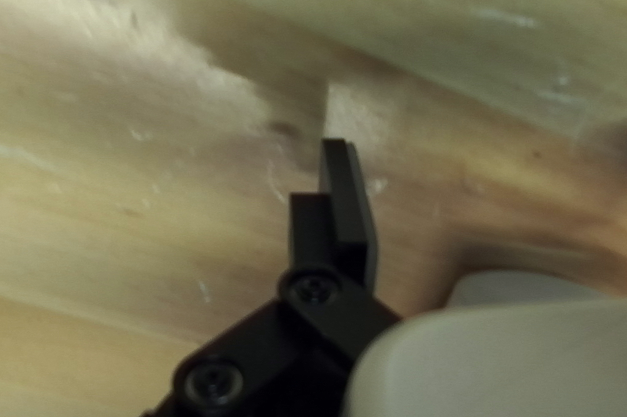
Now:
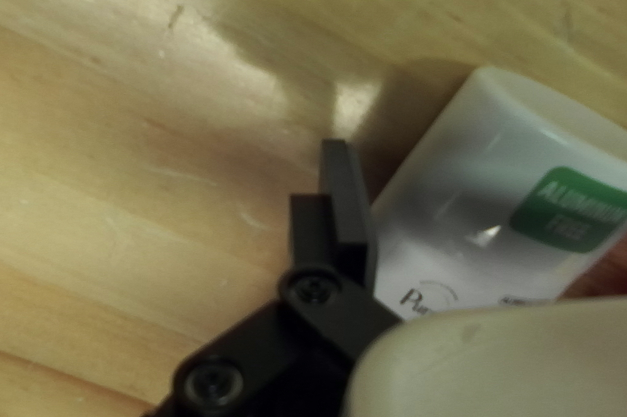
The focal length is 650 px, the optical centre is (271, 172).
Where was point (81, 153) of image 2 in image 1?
hidden
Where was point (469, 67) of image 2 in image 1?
hidden
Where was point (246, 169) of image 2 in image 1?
hidden
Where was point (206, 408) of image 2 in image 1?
on the gripper
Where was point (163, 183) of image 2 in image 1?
hidden
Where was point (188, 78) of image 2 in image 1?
hidden
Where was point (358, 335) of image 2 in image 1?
on the gripper
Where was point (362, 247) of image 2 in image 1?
on the gripper
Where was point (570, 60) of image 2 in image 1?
hidden
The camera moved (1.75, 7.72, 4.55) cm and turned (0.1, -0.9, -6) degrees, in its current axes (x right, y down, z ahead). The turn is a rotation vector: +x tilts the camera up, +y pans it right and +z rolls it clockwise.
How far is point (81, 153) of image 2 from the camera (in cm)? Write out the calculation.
Match in image 1: hidden, so can't triangulate
Depth ≈ 16.6 cm
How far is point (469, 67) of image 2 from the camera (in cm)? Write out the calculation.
Match in image 1: hidden, so can't triangulate
Depth ≈ 15.2 cm
